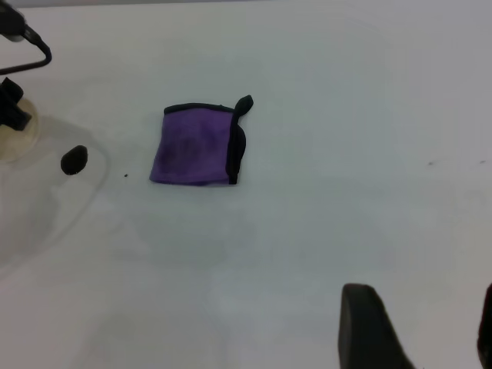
Tell me how wide the purple rag is.
Answer: approximately 114 millimeters
